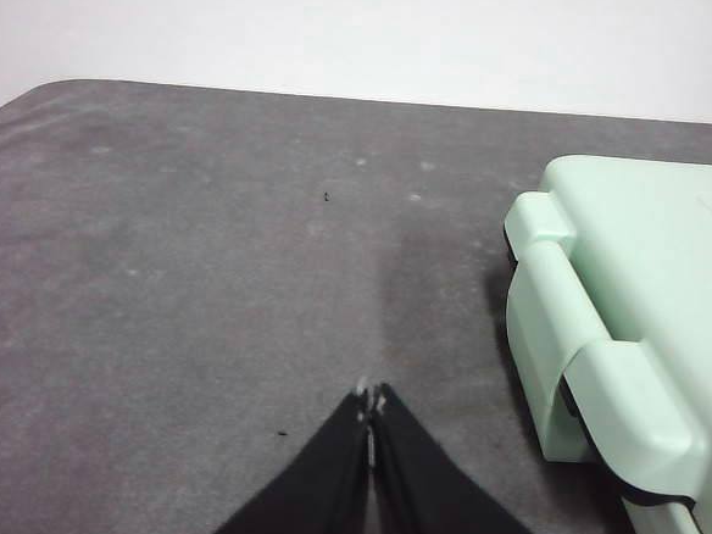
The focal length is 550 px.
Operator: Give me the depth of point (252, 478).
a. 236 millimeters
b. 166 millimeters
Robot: a. 236 millimeters
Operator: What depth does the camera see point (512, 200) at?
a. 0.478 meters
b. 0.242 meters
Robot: a. 0.478 meters
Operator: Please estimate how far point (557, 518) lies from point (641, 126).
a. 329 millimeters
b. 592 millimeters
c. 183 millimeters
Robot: b. 592 millimeters
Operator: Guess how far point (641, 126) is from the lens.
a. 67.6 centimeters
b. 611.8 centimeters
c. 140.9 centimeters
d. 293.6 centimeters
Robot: a. 67.6 centimeters
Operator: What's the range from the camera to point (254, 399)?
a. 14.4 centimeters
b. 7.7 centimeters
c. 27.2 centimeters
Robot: c. 27.2 centimeters
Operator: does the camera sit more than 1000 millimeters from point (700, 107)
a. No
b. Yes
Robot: a. No
